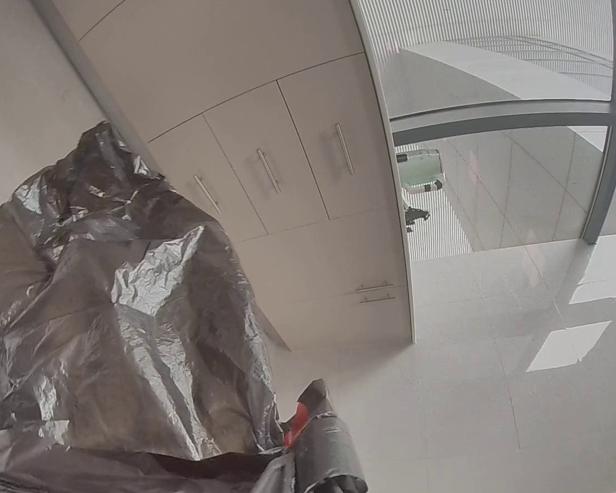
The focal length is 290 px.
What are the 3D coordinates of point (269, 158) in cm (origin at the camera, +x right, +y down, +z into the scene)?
(-10.9, -25.5, 83.1)

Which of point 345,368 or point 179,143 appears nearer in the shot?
point 179,143

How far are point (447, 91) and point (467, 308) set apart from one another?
1.05 m

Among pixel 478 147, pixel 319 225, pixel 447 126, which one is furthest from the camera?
pixel 478 147

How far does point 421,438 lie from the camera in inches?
38.42

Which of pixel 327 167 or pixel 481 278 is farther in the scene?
pixel 481 278

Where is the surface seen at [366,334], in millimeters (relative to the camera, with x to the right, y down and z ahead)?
(296, 429, 1362)

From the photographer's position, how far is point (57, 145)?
2.024 feet

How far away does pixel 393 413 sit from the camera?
1101 millimetres

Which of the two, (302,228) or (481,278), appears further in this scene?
(481,278)

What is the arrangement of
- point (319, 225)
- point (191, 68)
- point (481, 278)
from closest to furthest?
point (191, 68) → point (319, 225) → point (481, 278)

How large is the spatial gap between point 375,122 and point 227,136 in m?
0.40

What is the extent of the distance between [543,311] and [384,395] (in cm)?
96.2

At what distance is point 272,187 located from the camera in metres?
0.89

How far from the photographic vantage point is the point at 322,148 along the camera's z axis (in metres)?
0.80

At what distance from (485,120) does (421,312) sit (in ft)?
3.22

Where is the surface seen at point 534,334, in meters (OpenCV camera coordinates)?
(1.127, 0.372, 1.150)

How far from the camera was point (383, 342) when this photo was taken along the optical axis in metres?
1.40

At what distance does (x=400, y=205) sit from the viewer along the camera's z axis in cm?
89.0

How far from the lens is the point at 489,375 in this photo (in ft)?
3.56

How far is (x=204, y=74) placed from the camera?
2.242 ft

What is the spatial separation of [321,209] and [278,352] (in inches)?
39.29

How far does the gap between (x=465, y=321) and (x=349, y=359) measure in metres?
0.64
